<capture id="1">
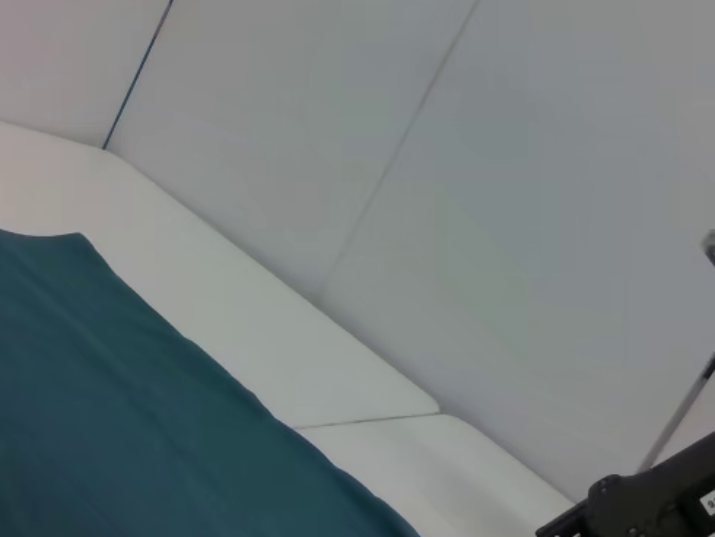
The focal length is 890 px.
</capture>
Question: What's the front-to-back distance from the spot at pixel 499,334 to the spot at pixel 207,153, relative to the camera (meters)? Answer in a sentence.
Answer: The spot at pixel 207,153 sits deeper in the scene than the spot at pixel 499,334, by 0.193 meters.

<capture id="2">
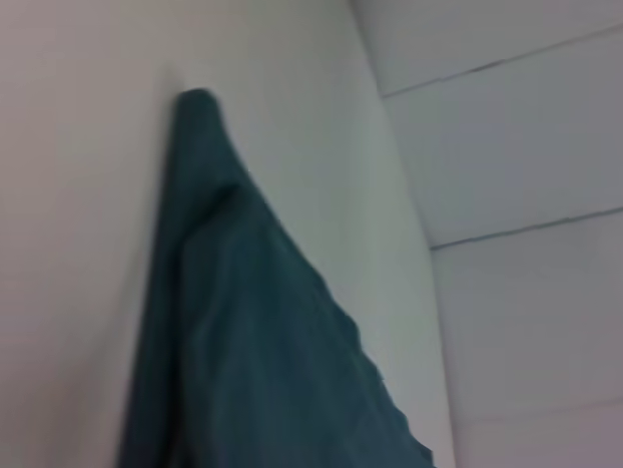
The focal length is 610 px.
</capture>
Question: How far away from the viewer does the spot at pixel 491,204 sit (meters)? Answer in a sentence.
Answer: Measured from the camera, the spot at pixel 491,204 is 1.155 meters away.

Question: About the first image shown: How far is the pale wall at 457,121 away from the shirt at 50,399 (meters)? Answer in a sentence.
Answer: The distance from the pale wall at 457,121 to the shirt at 50,399 is 0.527 meters.

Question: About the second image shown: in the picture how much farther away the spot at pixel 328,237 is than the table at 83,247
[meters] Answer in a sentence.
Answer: Relative to the table at 83,247, the spot at pixel 328,237 is further back by 0.294 meters.

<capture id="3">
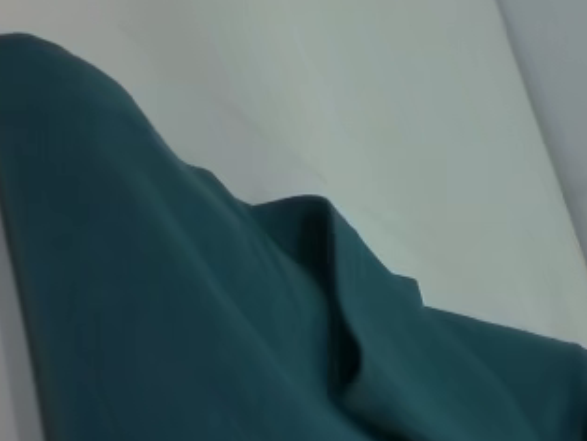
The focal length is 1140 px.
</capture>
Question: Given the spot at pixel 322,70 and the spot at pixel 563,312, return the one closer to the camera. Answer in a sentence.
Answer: Comparing how far the spot at pixel 322,70 and the spot at pixel 563,312 are from the camera, the nearer is the spot at pixel 322,70.

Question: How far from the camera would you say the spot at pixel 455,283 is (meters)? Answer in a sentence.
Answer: Along the camera's viewing axis, the spot at pixel 455,283 is 0.617 meters out.

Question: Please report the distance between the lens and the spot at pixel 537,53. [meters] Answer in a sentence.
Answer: By my estimate, the spot at pixel 537,53 is 1.031 meters from the camera.

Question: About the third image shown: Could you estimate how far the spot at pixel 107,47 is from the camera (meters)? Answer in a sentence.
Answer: Relative to the camera, the spot at pixel 107,47 sits at a depth of 0.396 meters.

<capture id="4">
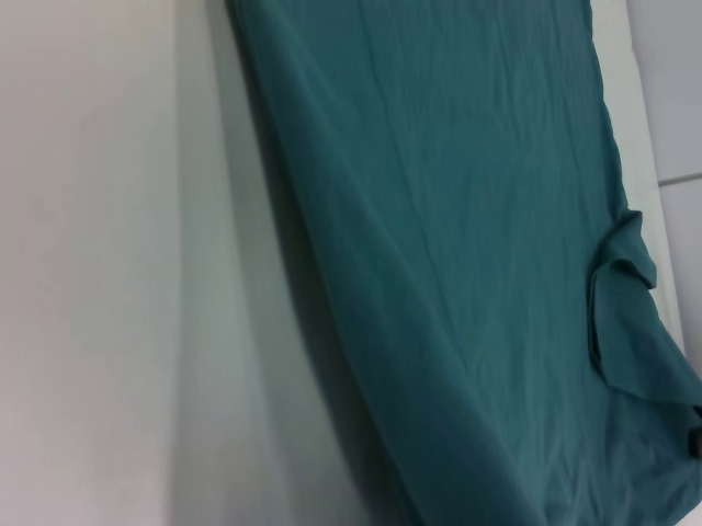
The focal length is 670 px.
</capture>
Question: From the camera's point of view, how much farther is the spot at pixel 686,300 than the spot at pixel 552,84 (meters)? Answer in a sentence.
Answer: The depth gap between the spot at pixel 552,84 and the farther spot at pixel 686,300 is 0.328 meters.

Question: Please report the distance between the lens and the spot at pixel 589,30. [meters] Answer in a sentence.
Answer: The camera sees the spot at pixel 589,30 at a depth of 0.626 meters.

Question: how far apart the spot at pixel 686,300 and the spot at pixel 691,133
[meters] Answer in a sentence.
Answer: A string stretched from the spot at pixel 686,300 to the spot at pixel 691,133 would measure 0.209 meters.

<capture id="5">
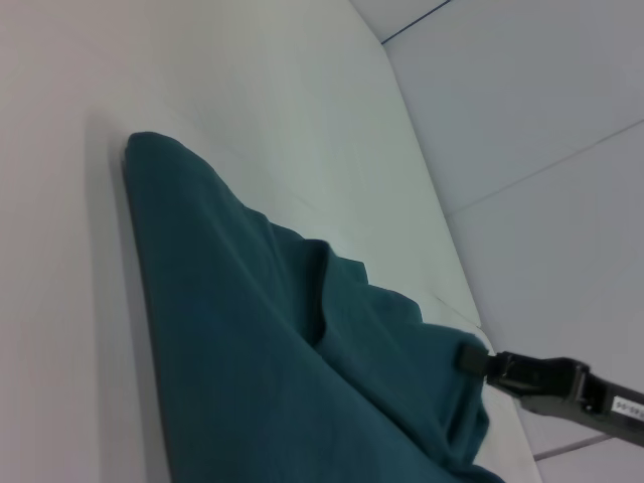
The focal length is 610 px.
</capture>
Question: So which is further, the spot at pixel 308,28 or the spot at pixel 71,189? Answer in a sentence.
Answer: Seen from the camera, of the spot at pixel 308,28 and the spot at pixel 71,189 the further one is the spot at pixel 308,28.

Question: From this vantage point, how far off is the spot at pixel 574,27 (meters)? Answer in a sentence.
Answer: By my estimate, the spot at pixel 574,27 is 0.934 meters from the camera.

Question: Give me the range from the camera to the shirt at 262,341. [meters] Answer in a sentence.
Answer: The distance from the camera to the shirt at 262,341 is 0.275 meters.

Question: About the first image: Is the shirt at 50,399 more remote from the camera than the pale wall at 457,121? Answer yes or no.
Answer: no

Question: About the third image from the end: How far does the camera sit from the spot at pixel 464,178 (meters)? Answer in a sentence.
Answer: From where the picture was taken, the spot at pixel 464,178 is about 0.724 meters away.

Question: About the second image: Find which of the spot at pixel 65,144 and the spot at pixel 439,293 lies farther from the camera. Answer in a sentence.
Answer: Comparing the spot at pixel 65,144 with the spot at pixel 439,293, the object at greater depth is the spot at pixel 439,293.

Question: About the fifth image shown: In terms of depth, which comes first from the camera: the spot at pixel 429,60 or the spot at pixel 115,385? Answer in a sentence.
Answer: Looking at the spot at pixel 429,60 and the spot at pixel 115,385, the camera sits closer to the spot at pixel 115,385.

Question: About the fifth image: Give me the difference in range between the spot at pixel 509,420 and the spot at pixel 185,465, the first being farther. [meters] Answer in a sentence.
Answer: From the camera, the spot at pixel 509,420 is more distant than the spot at pixel 185,465 by 0.516 meters.

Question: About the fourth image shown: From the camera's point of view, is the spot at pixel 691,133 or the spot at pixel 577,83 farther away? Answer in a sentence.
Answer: As for the spot at pixel 577,83 and the spot at pixel 691,133, the farther away is the spot at pixel 691,133.

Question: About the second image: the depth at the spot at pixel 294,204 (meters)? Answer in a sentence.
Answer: The z-distance from the camera to the spot at pixel 294,204 is 0.417 meters.

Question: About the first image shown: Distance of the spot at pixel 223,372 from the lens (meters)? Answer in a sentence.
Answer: The distance from the camera to the spot at pixel 223,372 is 0.658 meters.

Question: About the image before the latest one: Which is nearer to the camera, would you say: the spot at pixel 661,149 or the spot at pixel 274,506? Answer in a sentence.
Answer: Between the spot at pixel 661,149 and the spot at pixel 274,506, the lens is nearest to the spot at pixel 274,506.

